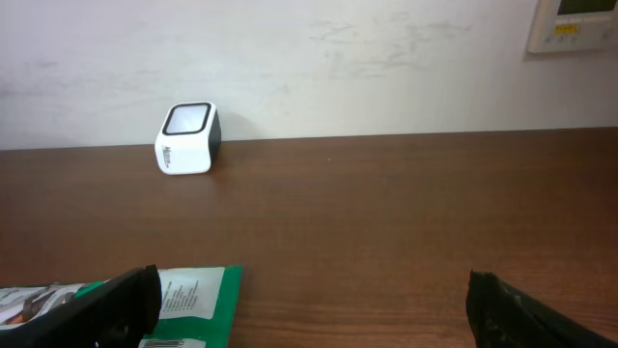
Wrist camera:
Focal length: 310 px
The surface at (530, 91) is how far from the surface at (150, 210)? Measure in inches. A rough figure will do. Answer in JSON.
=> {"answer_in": 26}
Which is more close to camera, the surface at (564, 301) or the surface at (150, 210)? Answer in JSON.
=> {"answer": "surface at (564, 301)"}
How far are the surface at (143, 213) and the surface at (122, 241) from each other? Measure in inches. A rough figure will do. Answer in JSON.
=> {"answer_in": 2}
